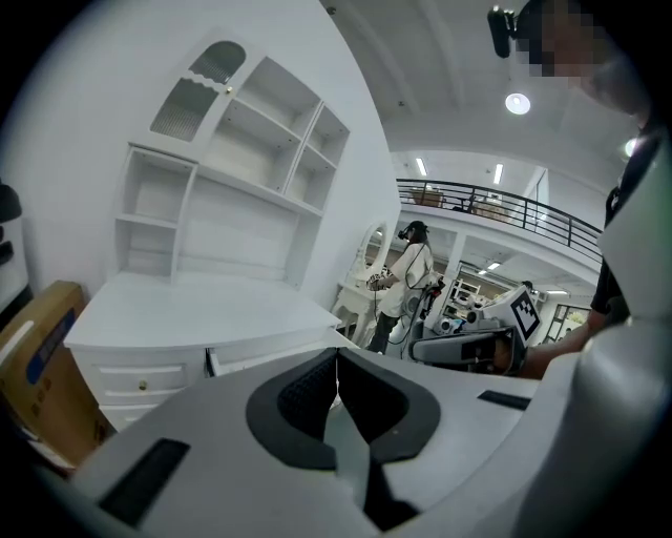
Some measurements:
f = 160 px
- the spot at pixel (313, 283) camera distance (m): 1.41
- the spot at pixel (407, 296) range from camera (m): 1.13
- viewer distance to the spot at pixel (418, 183) (m): 4.01
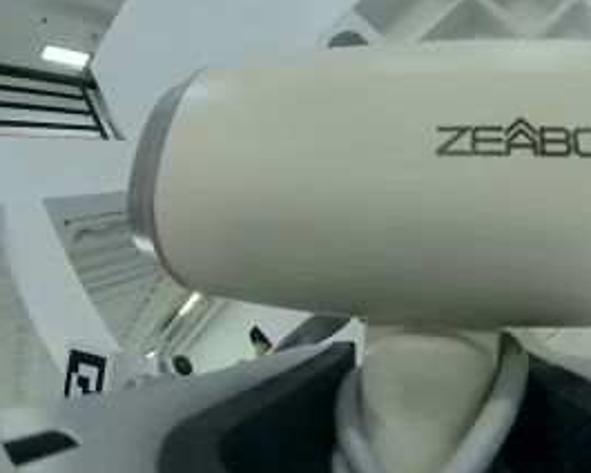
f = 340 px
- the spot at pixel (453, 47) camera distance (m): 0.07
- the spot at pixel (186, 201) range from camera (m): 0.10
- viewer distance to the spot at pixel (496, 184) (m): 0.06
